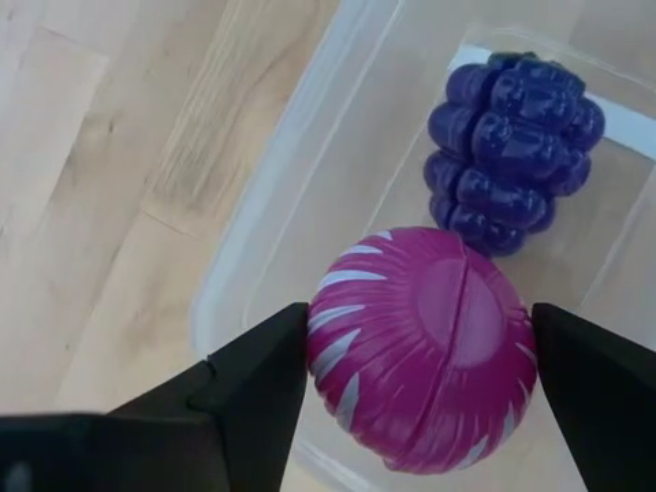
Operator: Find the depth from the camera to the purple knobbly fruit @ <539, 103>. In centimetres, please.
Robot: 11.4cm.
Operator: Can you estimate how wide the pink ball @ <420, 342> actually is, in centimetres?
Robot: 5.3cm.
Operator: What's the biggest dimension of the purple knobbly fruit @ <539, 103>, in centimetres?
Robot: 2.2cm.
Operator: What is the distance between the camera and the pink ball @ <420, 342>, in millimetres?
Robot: 87mm.
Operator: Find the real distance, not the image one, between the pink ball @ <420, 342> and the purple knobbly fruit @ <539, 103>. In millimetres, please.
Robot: 70mm.
